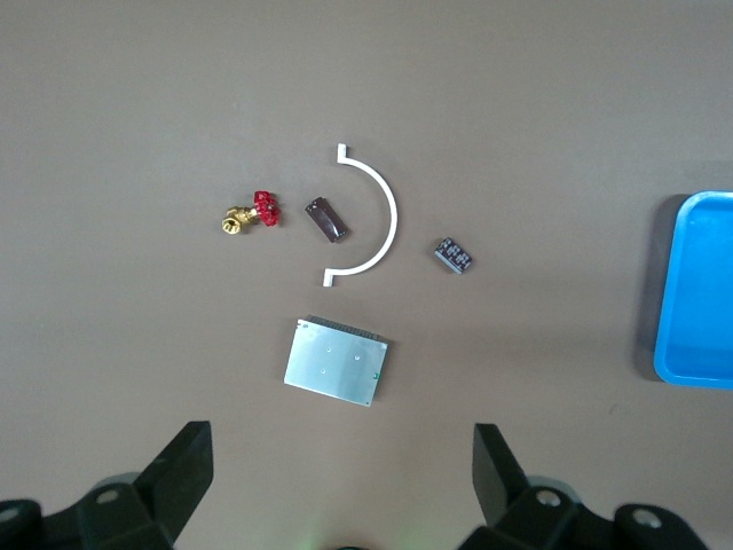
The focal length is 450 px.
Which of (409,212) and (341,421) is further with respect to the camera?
(341,421)

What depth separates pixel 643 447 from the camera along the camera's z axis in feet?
2.14

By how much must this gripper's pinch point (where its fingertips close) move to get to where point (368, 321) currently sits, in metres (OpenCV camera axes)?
(0.007, -0.001, 0.490)

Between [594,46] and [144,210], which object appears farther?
[144,210]

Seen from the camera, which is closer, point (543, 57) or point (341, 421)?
point (543, 57)

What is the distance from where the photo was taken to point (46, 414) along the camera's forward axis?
0.71 metres

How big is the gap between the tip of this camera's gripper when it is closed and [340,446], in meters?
0.56

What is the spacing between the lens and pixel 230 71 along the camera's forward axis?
615 millimetres

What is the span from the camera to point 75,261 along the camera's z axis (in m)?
0.67

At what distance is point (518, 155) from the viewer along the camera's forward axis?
60.5 cm

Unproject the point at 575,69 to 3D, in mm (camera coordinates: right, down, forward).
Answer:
(272, -279, 584)

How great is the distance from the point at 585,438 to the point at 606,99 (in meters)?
0.48

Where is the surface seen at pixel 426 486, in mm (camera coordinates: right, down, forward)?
(87, 320, 685)

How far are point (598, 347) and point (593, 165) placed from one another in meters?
0.26

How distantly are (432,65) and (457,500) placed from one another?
0.64 m

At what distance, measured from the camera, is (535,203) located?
613 mm

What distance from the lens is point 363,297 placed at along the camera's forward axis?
2.132 ft

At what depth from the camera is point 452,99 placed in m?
0.60

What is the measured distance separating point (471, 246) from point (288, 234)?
10.36 inches

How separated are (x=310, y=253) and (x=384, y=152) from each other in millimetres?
177

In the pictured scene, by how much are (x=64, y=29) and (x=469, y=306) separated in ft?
2.28

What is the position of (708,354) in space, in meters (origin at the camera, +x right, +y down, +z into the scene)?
(0.478, 0.106, 0.622)

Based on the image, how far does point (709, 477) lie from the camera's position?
65.1 centimetres

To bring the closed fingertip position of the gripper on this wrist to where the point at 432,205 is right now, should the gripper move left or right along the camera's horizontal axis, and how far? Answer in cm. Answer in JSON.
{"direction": "right", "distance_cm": 9.7}

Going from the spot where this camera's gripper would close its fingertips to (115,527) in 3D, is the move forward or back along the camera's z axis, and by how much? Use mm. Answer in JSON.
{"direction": "back", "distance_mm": 72}
